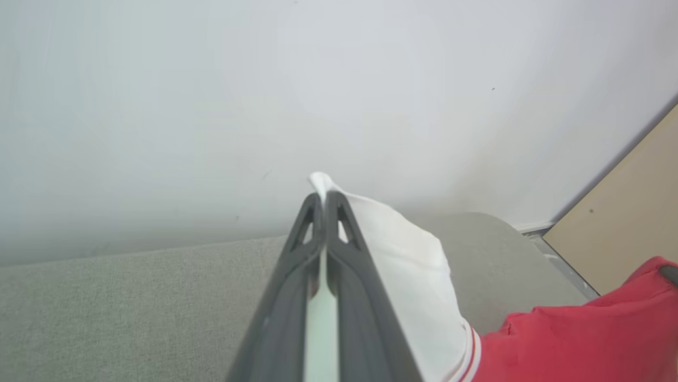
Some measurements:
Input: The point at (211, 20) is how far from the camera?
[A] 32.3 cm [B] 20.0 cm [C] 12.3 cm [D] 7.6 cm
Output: A
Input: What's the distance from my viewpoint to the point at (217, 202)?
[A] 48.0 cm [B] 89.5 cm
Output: A
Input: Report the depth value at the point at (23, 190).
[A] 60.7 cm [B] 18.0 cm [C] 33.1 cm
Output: C
